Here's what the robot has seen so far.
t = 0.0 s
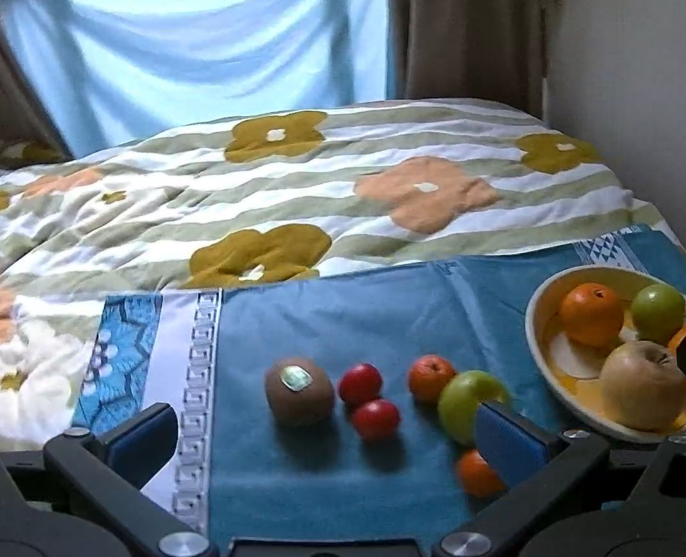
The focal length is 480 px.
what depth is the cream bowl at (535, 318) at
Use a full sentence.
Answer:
The z-distance from the camera to the cream bowl at (535, 318) is 37.7 cm.
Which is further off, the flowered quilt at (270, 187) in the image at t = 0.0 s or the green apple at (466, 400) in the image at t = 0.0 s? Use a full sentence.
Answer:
From the camera's viewpoint, the farther of the flowered quilt at (270, 187) in the image at t = 0.0 s and the green apple at (466, 400) in the image at t = 0.0 s is the flowered quilt.
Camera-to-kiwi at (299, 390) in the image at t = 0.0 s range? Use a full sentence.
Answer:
The camera depth at the kiwi at (299, 390) in the image at t = 0.0 s is 33.2 cm.
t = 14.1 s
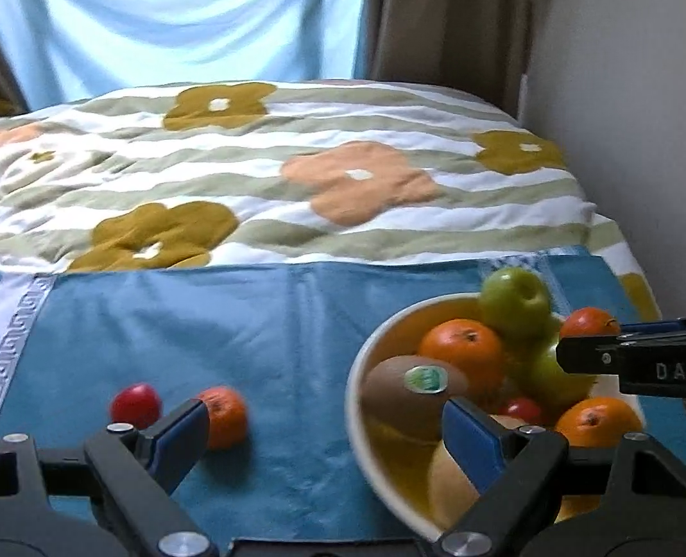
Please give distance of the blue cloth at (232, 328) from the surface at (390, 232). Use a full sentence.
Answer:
In the real scene, the blue cloth at (232, 328) and the surface at (390, 232) are separated by 47.3 cm, point to point.
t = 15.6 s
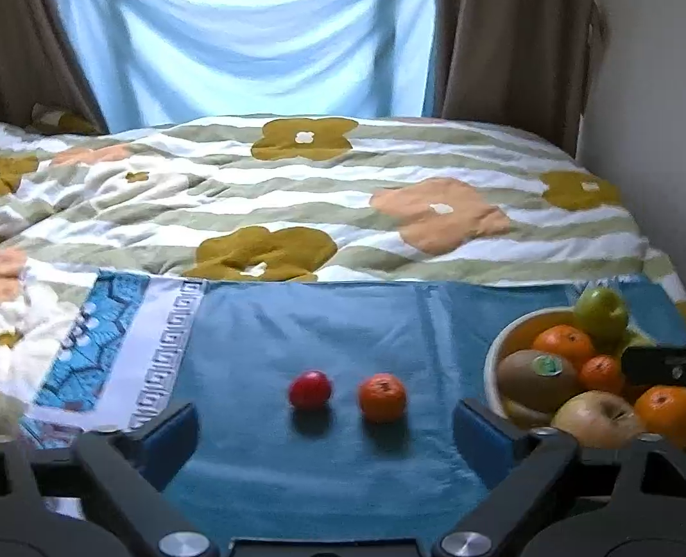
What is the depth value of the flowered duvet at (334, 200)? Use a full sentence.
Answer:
By my estimate, the flowered duvet at (334, 200) is 98.6 cm from the camera.
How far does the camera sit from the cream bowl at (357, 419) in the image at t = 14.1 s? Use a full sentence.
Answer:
The camera sees the cream bowl at (357, 419) in the image at t = 14.1 s at a depth of 26.2 cm.
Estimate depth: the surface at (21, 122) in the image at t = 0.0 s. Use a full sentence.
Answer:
The distance from the camera to the surface at (21, 122) in the image at t = 0.0 s comes out to 134.0 cm.
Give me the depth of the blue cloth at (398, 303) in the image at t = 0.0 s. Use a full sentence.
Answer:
The blue cloth at (398, 303) in the image at t = 0.0 s appears at a camera distance of 44.8 cm.
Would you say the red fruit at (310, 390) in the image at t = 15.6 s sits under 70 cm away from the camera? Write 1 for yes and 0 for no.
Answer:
1
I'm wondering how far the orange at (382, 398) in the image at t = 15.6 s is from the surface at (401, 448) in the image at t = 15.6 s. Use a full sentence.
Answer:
From the surface at (401, 448) in the image at t = 15.6 s to the orange at (382, 398) in the image at t = 15.6 s it is 4.1 cm.
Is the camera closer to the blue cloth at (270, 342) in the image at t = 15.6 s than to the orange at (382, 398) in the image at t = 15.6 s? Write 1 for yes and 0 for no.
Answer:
0
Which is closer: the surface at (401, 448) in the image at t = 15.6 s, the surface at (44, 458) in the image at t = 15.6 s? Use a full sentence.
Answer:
Between the surface at (401, 448) in the image at t = 15.6 s and the surface at (44, 458) in the image at t = 15.6 s, the one that comes first in depth is the surface at (44, 458) in the image at t = 15.6 s.
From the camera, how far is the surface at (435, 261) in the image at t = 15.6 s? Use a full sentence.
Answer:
The distance from the camera to the surface at (435, 261) in the image at t = 15.6 s is 86.2 cm.
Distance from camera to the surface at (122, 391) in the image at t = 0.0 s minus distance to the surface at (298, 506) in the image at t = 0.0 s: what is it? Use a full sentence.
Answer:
Depth-wise, the surface at (122, 391) in the image at t = 0.0 s exceeds the surface at (298, 506) in the image at t = 0.0 s by 8.0 cm.
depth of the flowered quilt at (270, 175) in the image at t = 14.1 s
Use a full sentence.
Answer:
The flowered quilt at (270, 175) in the image at t = 14.1 s sits 87.3 cm from the camera.
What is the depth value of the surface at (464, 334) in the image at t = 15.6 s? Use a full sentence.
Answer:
The camera depth at the surface at (464, 334) in the image at t = 15.6 s is 43.7 cm.
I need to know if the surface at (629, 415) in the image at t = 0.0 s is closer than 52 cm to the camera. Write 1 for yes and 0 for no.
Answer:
1
